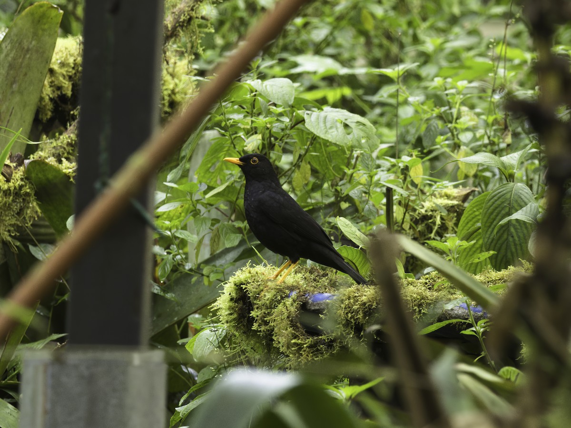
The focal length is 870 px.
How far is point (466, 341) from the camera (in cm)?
107.4
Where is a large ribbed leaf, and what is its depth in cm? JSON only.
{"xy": [509, 230], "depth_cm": 121.7}
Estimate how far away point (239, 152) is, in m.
1.539
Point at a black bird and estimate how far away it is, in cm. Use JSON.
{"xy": [284, 220], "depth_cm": 142.2}
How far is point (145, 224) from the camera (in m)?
0.725
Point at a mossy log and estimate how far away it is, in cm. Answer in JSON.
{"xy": [322, 310], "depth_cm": 111.7}
